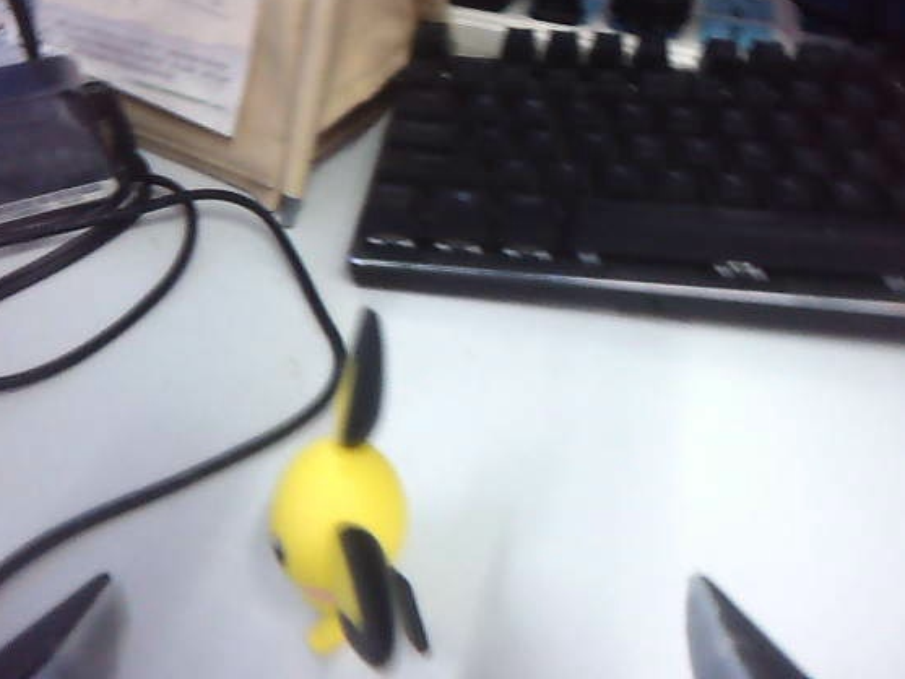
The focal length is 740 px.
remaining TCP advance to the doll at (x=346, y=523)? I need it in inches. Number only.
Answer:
1.5
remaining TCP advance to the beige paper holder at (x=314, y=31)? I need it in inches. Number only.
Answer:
8.2
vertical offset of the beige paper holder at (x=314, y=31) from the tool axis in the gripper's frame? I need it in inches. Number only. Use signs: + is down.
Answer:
-1.3
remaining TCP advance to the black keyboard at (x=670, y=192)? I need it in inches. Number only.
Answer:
6.7
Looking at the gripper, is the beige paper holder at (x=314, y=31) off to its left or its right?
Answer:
left
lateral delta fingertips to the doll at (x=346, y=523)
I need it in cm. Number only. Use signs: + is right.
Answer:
-1.5
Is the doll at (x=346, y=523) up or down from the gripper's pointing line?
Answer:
down
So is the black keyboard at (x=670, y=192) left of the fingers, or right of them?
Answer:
right
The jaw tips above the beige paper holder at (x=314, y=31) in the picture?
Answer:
no
